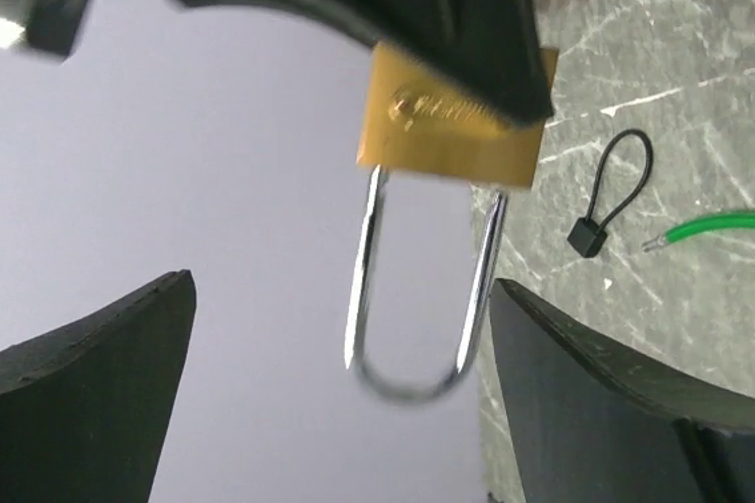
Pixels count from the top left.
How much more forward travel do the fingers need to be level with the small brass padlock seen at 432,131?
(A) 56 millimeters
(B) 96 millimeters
(A)
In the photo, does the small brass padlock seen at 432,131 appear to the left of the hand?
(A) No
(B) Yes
(A)
